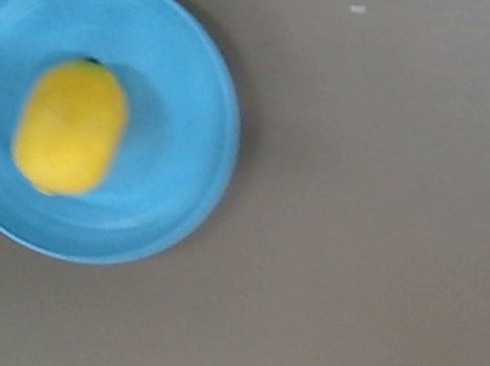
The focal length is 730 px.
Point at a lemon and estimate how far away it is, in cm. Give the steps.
Pixel: (72, 127)
Edges: (46, 193), (96, 62)
Size in the image = sqrt((96 - 46)^2 + (193 - 62)^2) = 140 px
True size: about 8.5 cm
Distance = focal length * true size / size in the image = 730 * 8.5 / 140 = 44.3 cm
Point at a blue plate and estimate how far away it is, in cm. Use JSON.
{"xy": [178, 172], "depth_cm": 48.6}
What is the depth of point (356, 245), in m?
0.51
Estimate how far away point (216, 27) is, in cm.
47.3
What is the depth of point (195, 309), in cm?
52.4
